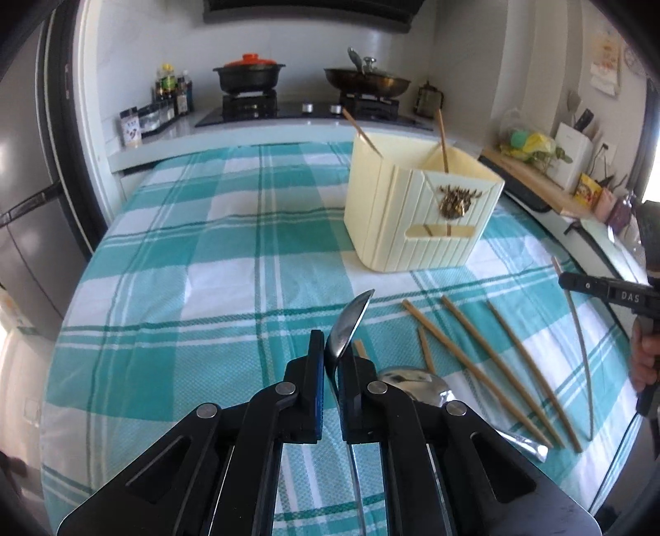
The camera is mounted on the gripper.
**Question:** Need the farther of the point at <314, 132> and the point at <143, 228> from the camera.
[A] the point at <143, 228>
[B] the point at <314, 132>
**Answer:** [B]

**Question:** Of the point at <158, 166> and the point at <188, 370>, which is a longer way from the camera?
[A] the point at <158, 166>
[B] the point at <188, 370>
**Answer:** [A]

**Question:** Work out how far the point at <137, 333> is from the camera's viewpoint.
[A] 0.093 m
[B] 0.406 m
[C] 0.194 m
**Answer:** [C]

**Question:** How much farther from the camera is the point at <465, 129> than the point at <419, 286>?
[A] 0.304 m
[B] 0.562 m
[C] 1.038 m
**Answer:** [B]

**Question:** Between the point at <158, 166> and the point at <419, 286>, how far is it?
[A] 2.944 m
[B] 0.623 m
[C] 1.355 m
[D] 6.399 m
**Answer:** [B]

